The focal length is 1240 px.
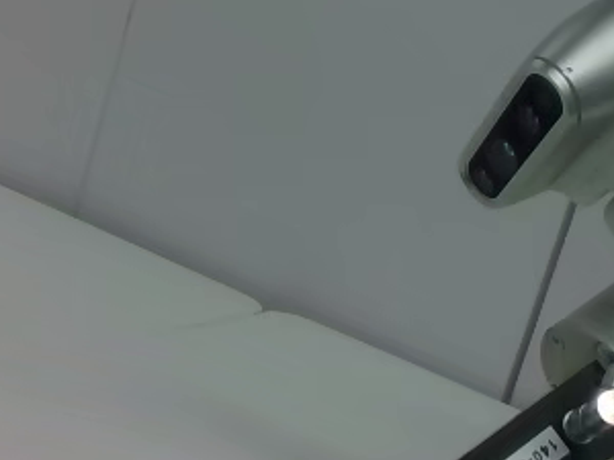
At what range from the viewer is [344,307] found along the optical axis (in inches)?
36.77

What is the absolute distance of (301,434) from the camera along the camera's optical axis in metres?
0.692

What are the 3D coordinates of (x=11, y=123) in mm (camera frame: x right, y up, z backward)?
(-249, 90, -1046)

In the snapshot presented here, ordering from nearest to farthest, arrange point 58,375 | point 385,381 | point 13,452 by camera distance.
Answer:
point 13,452
point 58,375
point 385,381

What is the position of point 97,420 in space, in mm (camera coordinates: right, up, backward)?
(-104, -94, -622)

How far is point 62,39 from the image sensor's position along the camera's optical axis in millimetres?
1020

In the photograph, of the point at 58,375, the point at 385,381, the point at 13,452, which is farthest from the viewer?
the point at 385,381

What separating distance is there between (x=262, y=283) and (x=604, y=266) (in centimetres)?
25.8

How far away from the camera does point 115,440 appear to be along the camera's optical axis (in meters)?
0.604

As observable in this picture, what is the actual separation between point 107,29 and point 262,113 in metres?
0.155

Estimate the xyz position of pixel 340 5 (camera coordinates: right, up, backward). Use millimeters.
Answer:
(25, 168, -921)

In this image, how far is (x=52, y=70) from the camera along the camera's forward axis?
102.5 cm

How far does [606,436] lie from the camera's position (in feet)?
1.334

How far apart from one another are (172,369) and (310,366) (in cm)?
11.9

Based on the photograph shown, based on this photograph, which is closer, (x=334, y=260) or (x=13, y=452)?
(x=13, y=452)

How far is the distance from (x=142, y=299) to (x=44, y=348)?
0.159m

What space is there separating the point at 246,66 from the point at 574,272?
0.292 meters

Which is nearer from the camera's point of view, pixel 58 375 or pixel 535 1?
pixel 58 375

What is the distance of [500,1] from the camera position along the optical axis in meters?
0.873

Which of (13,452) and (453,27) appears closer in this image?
(13,452)

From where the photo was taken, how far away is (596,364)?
0.421 meters

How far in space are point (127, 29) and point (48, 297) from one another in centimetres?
28.9

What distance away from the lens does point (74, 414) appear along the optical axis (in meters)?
0.619
